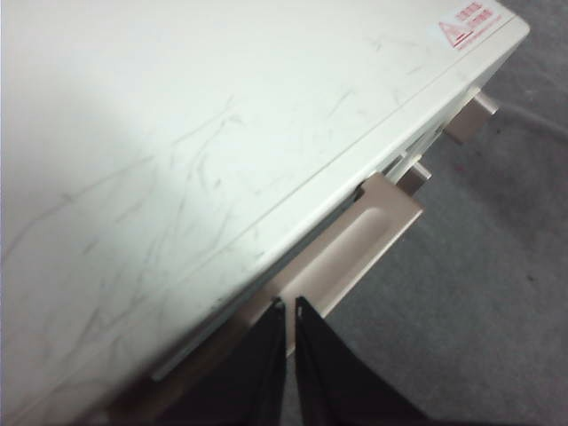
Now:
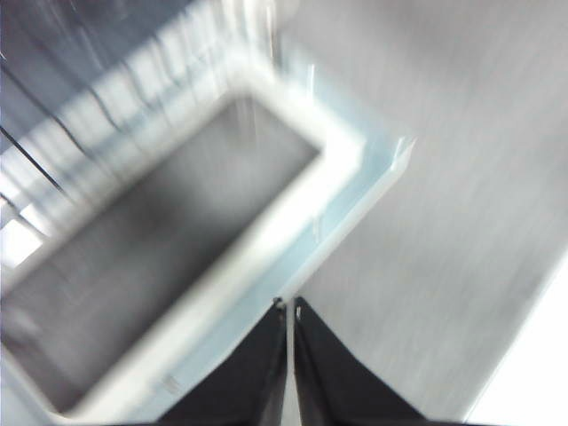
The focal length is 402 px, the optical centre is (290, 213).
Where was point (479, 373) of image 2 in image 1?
out of view
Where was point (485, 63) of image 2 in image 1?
[538, 247]
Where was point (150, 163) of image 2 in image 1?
hidden
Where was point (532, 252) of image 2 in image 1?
out of view
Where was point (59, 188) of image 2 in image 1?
hidden
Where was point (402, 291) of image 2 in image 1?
out of view
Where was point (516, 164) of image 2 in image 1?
out of view
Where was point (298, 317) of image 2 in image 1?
on the gripper
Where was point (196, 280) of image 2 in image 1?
out of view
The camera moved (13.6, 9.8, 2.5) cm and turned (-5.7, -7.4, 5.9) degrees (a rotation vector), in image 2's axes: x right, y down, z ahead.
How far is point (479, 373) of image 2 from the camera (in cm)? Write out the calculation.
Match in image 1: out of view, so can't triangulate
Depth ≈ 26.6 cm
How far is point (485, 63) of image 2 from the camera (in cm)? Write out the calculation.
Match in image 1: (538, 247)
Lens distortion: small
With the camera's turn undone = (538, 247) rotated by (5.7, 7.4, -5.9) degrees = (617, 177)
Disparity in x = 617 - 485 = 132 px
Pixels from centre = 617 - 290 = 327 px
Depth = (focal length × move right - pixels from centre × move ahead) / disparity = (402 × 13.6 - 327 × 2.5) / 132 = (5467.2 - 817.5) / 132 = 4649.7 / 132 = 35.2 cm
